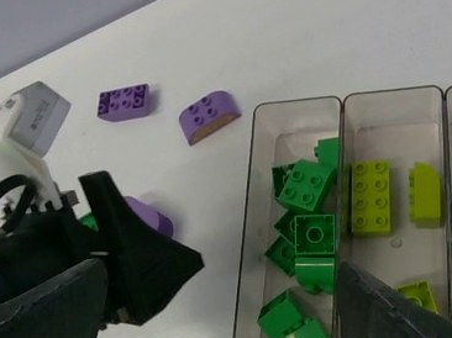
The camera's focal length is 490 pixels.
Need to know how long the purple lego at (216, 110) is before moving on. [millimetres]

about 60 mm

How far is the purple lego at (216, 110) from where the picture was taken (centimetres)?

about 49.6 cm

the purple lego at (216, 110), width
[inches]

about 1.4 in

